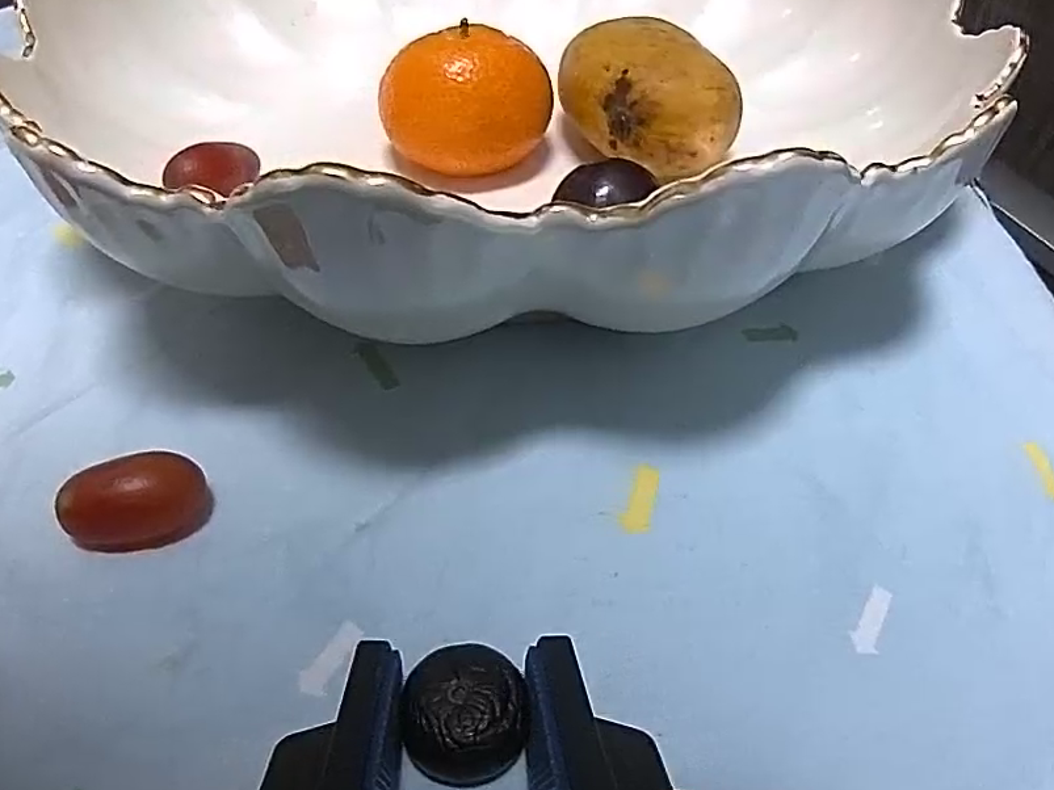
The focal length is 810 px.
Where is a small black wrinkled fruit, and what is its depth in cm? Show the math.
Position in the image: (463, 713)
Edges: (465, 644), (465, 788)
Apparent size = 788 - 644 = 144 px
True size ≈ 2.2 cm
Distance = focal length × true size / apparent size = 810 × 2.2 / 144 = 12.4 cm
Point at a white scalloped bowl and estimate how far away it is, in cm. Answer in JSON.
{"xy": [450, 284], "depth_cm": 12.3}
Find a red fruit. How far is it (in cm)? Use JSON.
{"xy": [214, 166], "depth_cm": 19.3}
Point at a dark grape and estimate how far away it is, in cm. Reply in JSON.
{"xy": [604, 181], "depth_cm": 16.7}
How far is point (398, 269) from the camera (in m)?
0.118
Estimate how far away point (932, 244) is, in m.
0.195
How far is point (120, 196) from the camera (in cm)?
12.0
